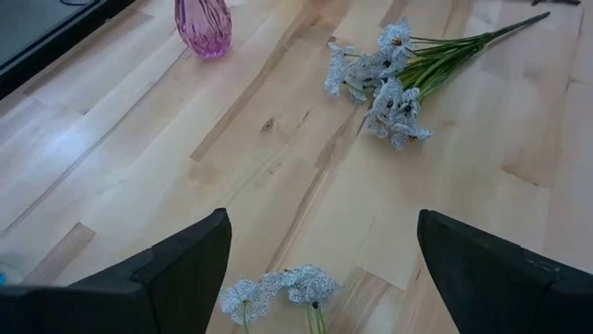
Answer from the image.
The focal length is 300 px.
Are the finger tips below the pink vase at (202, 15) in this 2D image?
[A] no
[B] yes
B
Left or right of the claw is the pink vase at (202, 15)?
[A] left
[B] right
A
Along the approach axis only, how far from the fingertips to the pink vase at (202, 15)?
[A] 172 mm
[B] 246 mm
B
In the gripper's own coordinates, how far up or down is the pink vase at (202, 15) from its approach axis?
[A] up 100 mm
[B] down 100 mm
A
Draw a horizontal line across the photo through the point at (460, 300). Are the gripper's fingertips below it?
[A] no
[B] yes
A
